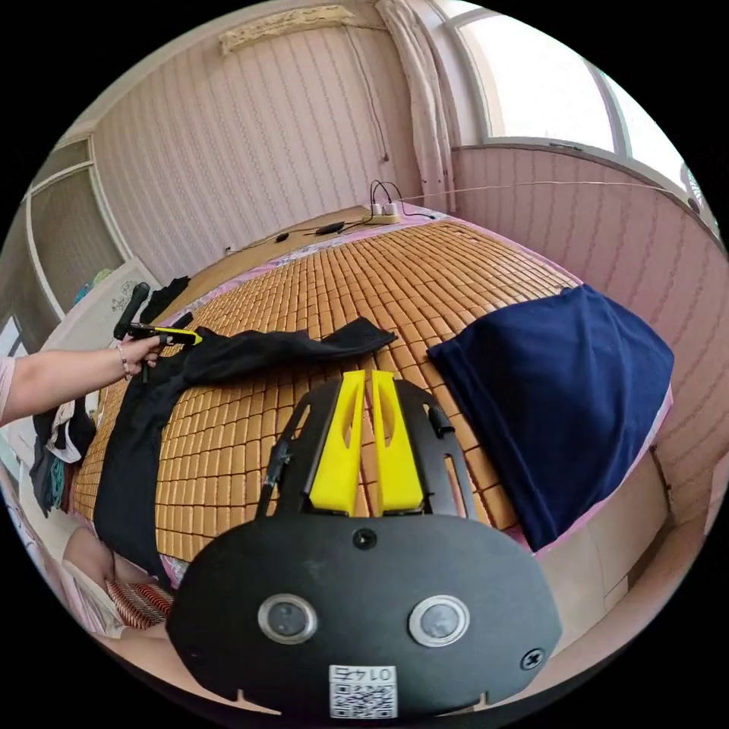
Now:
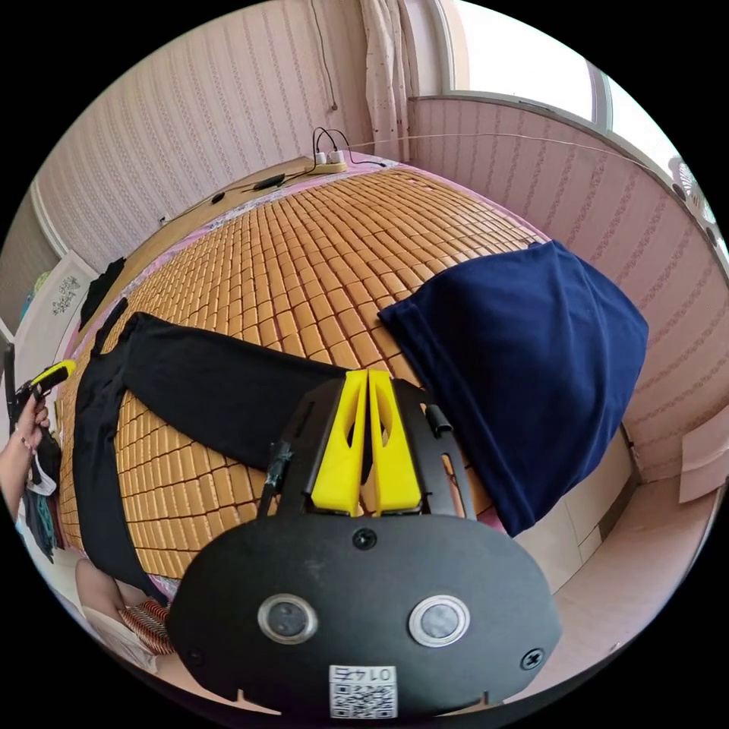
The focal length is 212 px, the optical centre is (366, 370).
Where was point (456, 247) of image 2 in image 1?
[497, 296]
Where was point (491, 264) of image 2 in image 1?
[526, 309]
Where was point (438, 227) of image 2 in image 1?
[482, 277]
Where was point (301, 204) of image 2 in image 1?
[360, 252]
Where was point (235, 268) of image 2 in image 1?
[301, 303]
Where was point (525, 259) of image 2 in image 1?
[556, 303]
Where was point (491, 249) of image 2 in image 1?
[528, 296]
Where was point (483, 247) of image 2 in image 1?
[521, 294]
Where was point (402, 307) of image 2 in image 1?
[448, 346]
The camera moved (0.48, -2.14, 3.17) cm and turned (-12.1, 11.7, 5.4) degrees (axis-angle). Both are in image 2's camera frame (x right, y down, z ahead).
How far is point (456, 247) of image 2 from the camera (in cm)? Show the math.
In image 1: (497, 296)
Lens distortion: too large to triangulate
Depth ~ 26.6 cm
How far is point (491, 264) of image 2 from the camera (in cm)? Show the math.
In image 1: (526, 309)
Lens distortion: too large to triangulate
Depth ~ 16.7 cm
